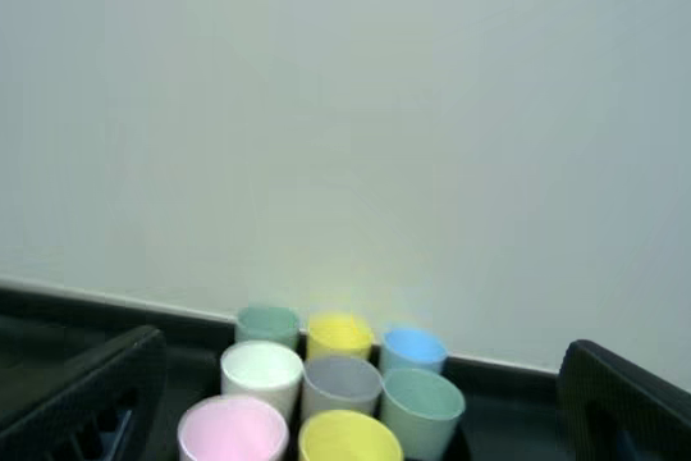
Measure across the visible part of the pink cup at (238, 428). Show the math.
Physical size: about 7.8 cm
Opposite edges: (178, 428), (287, 428)
Apparent size = 287 - 178 = 109 px
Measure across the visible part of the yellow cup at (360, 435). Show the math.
Physical size: about 7.7 cm
Opposite edges: (300, 435), (394, 435)
Apparent size = 394 - 300 = 94 px
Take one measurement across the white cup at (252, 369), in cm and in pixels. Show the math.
Physical size: about 7.8 cm
Opposite edges: (222, 357), (299, 388)
Apparent size = sqrt((299 - 222)^2 + (388 - 357)^2) = 83 px
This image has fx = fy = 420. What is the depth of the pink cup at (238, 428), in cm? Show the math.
Distance from the camera = focal length * physical size / apparent size = 420 * 7.8 / 109 = 30.1 cm
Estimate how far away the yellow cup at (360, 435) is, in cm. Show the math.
Distance from the camera = focal length * physical size / apparent size = 420 * 7.7 / 94 = 34.4 cm
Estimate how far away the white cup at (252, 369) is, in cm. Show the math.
Distance from the camera = focal length * physical size / apparent size = 420 * 7.8 / 83 = 39.5 cm
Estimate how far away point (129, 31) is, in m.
0.449
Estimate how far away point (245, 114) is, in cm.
46.9
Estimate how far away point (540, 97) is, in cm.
46.2
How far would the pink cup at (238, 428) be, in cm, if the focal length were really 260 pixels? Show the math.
Distance from the camera = focal length * physical size / apparent size = 260 * 7.8 / 109 = 18.6 cm
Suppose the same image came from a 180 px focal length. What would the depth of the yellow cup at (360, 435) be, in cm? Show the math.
Distance from the camera = focal length * physical size / apparent size = 180 * 7.7 / 94 = 14.7 cm
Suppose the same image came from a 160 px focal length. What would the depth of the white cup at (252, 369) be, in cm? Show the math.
Distance from the camera = focal length * physical size / apparent size = 160 * 7.8 / 83 = 15.0 cm
